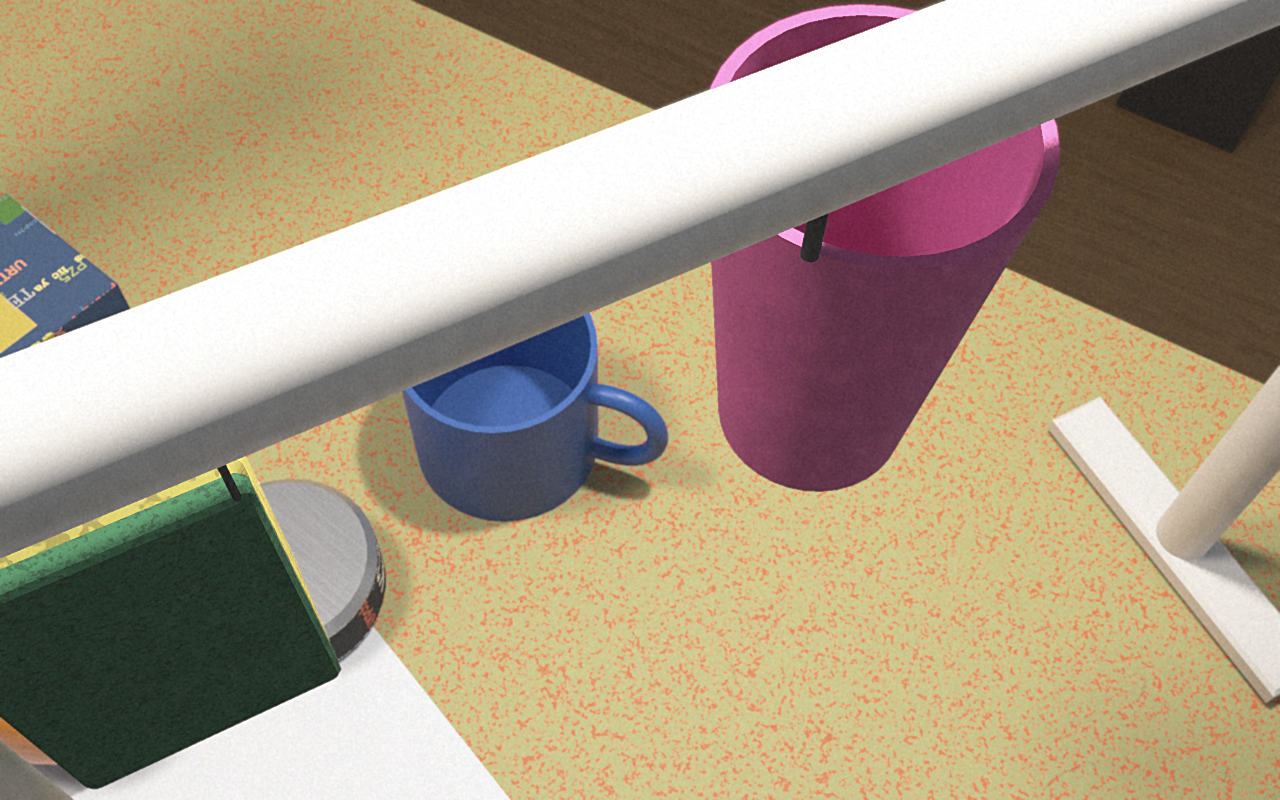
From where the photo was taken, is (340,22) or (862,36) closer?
(862,36)

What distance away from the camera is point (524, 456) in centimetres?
58.9

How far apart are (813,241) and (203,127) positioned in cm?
61.0

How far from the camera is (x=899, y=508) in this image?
0.65 metres

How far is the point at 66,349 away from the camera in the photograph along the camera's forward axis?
0.18 meters

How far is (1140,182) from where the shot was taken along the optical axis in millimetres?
1932

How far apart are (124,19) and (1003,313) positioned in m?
0.55

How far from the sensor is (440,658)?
0.60m

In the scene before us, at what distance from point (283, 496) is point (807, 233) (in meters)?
0.42

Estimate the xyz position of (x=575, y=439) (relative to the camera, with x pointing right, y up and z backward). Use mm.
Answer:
(-29, -18, -606)

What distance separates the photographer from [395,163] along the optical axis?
0.76 metres

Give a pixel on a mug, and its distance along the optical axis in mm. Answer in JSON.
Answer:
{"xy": [533, 449], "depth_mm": 587}

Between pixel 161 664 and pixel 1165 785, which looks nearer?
pixel 161 664

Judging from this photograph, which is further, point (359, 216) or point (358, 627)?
point (359, 216)

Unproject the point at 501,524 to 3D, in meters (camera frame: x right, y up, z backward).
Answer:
(-0.066, -0.059, -0.639)

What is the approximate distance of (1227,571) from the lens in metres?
0.62

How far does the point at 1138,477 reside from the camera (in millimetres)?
645

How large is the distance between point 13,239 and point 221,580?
1.302 ft
